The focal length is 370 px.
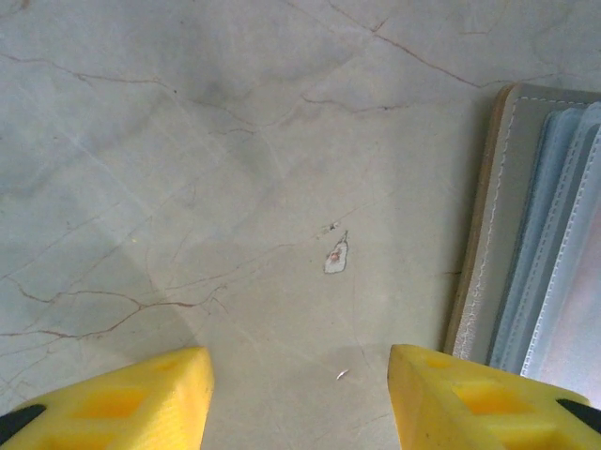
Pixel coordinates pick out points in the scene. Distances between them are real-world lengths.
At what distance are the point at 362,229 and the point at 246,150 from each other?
34 mm

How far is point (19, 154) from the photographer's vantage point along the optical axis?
7.2 centimetres

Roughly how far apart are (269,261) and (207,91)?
41 millimetres

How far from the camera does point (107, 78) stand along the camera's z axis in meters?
0.072

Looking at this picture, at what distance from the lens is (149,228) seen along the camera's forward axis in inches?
3.20

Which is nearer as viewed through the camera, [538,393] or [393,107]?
[538,393]

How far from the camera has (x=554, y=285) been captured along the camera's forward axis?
0.324 ft

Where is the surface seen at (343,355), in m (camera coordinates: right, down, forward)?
(0.013, 0.036, 0.101)

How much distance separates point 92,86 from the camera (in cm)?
7.2

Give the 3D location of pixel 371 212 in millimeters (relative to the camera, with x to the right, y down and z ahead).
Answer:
(19, -3, 92)

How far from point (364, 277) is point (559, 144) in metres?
0.058

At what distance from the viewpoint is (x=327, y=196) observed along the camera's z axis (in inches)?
3.48

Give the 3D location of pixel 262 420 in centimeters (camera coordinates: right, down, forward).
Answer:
(-0.9, 5.3, 10.1)

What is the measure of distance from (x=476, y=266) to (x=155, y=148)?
0.277ft

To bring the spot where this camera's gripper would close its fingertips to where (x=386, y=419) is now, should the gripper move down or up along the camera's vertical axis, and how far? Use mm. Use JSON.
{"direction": "down", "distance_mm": 23}

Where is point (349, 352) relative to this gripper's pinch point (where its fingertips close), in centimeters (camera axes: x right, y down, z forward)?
(1.4, 0.0, 0.8)

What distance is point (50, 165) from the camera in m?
0.074

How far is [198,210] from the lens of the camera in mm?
83

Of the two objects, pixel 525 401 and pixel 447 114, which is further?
pixel 447 114

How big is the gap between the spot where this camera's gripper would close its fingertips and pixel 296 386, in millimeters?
12

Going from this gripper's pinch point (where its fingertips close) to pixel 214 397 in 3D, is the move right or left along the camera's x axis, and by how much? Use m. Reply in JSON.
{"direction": "left", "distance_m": 0.022}

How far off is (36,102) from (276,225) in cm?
5.4

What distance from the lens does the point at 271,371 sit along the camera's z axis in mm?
97

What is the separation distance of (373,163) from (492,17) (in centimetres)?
4.4
